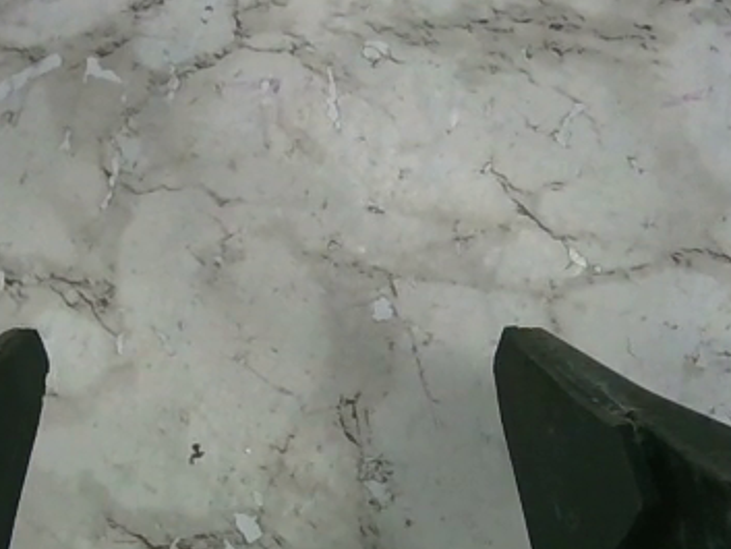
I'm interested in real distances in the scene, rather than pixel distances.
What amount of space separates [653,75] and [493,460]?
0.10 meters

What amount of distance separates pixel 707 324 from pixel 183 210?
0.475ft

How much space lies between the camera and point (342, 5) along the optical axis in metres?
0.24

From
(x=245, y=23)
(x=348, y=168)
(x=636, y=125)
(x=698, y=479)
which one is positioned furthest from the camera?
(x=245, y=23)

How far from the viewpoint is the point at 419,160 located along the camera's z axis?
219 millimetres

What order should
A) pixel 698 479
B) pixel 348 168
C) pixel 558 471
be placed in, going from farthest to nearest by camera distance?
pixel 348 168 > pixel 558 471 > pixel 698 479

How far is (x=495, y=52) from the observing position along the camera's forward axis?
0.22 meters

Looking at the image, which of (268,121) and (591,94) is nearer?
(591,94)

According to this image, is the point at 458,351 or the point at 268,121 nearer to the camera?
the point at 458,351

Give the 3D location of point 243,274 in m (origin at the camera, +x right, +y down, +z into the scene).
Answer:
(-0.035, 0.000, 0.231)

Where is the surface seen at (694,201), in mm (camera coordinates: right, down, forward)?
(76, -17, 193)

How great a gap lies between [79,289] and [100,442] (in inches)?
1.89

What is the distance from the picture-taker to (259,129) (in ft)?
0.78

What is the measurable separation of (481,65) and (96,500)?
0.16 meters

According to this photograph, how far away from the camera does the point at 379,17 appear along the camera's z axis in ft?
0.76

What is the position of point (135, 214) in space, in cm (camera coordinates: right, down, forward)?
(-7.1, -1.9, 24.8)

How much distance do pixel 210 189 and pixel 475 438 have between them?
10.5cm

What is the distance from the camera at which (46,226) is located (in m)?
0.26

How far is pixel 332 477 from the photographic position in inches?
8.29

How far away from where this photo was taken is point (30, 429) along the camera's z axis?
13.6 cm

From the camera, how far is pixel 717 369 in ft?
0.61

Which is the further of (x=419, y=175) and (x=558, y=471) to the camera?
(x=419, y=175)

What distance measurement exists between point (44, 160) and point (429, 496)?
0.544ft
